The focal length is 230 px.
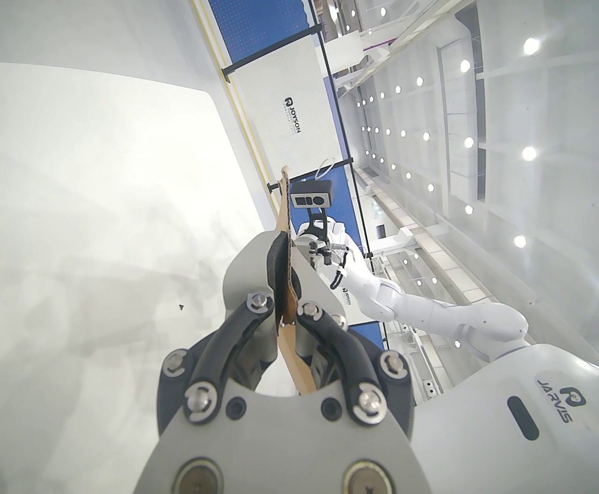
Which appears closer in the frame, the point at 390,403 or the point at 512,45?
the point at 390,403

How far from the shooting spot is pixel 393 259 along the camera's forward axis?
6.76 m

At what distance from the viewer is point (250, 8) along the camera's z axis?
2.20m

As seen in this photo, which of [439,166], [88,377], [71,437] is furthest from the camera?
[439,166]

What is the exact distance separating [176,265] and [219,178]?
10.20 inches

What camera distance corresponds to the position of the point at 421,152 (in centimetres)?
572.8

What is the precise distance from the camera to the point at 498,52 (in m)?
3.14

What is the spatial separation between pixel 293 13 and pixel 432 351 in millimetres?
6259

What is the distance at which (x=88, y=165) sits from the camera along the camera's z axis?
0.21 metres

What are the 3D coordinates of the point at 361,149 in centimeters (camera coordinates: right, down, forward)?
(252.1, -343.2, 744.9)

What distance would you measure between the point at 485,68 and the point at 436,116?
1.44 metres

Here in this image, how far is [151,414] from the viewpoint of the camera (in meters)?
0.21

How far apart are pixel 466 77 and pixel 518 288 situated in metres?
4.08

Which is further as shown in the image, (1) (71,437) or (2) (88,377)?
(2) (88,377)

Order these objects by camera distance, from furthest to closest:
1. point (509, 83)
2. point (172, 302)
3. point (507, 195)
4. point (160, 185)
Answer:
point (507, 195) > point (509, 83) > point (160, 185) > point (172, 302)

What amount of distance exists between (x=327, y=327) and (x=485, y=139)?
18.931ft

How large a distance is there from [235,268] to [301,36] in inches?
125.09

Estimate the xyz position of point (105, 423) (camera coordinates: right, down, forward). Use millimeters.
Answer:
(-149, 142, 170)

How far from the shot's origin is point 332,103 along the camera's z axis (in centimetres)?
265.3

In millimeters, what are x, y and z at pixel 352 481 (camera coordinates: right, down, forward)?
(14, 48, 43)

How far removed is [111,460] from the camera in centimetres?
16.3

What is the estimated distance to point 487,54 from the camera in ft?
10.93

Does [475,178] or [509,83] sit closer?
[509,83]
